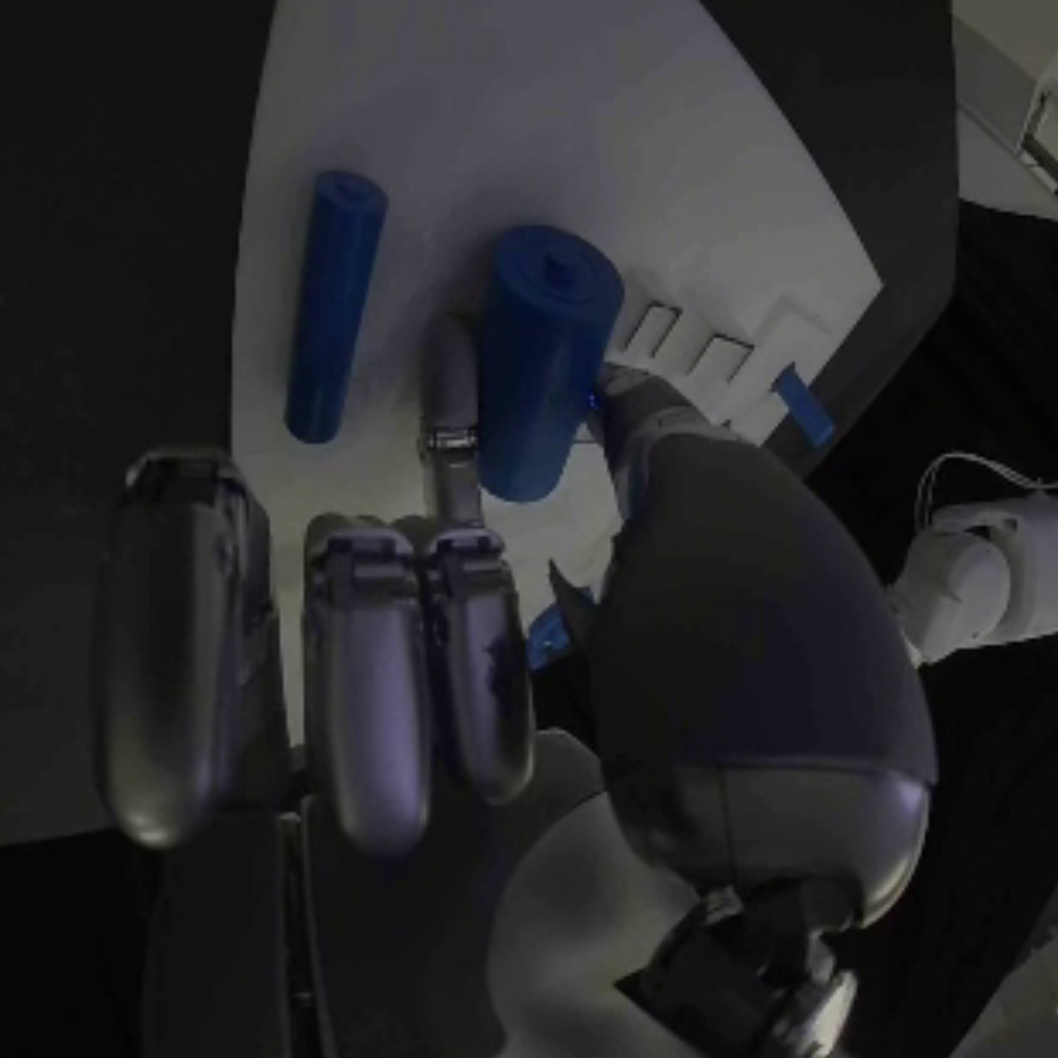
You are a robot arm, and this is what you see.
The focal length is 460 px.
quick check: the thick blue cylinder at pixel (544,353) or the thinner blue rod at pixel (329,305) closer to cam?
Checking the thick blue cylinder at pixel (544,353) against the thinner blue rod at pixel (329,305), the one with less depth is the thinner blue rod.
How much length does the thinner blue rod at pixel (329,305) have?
Judging from the image, the thinner blue rod at pixel (329,305) is about 5.0 centimetres long.
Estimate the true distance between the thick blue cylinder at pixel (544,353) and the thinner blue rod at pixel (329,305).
Measured point to point, the thick blue cylinder at pixel (544,353) and the thinner blue rod at pixel (329,305) are 4.7 centimetres apart.
